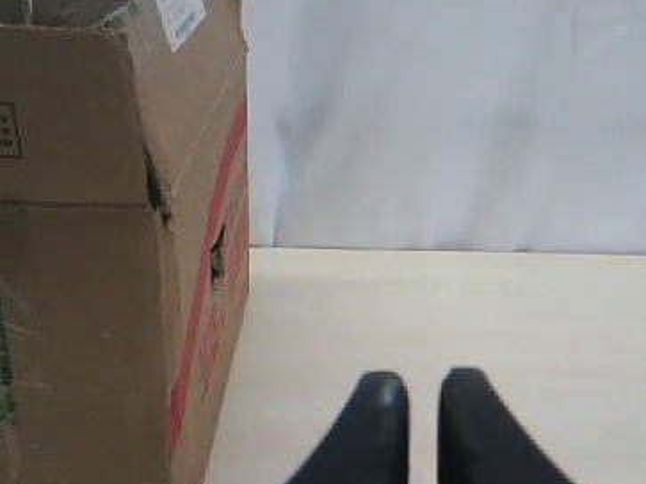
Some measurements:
What's the camera's distance to pixel column 589, row 315? Measure in centimeters. Leave out the unit. -> 59.2
Pixel column 353, row 104 — depth? Measure in centimeters. Leave out the unit. -> 64.7
How far does the camera sit from pixel column 589, row 395? Measure in centimeters. Leave out the unit. -> 50.9
